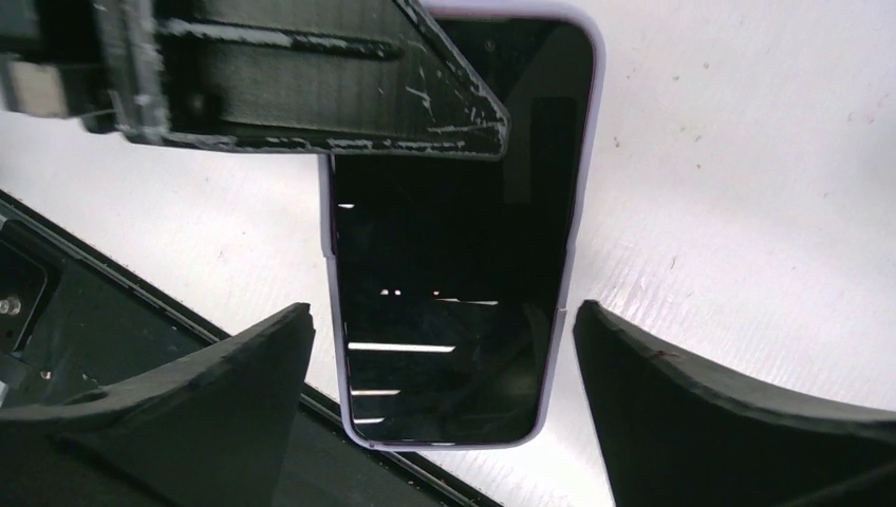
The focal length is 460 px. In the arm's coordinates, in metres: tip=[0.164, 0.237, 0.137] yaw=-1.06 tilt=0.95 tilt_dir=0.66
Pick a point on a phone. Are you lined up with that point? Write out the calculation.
Phone: pixel (449, 231)
Where the gripper would land if it went straight down: (446, 311)
Gap right in the picture ≈ 0.003 m
Gap up in the picture ≈ 0.024 m
Picture right, in the arm's axes = (cos(yaw), sin(yaw)) = (cos(-1.06), sin(-1.06)) = (0.489, -0.872)
Picture up, in the arm's axes = (-sin(yaw), cos(yaw)) = (0.872, 0.489)
Move = gap right * picture right + gap up * picture up = 0.003 * (0.489, -0.872) + 0.024 * (0.872, 0.489) = (0.022, 0.009) m
New position = tip + move = (0.164, 0.237) + (0.022, 0.009) = (0.186, 0.246) m
Length of the move = sqrt(0.022^2 + 0.009^2) = 0.024 m
Lined up (within 0.02 m)? 0.024 >= 0.02, so no
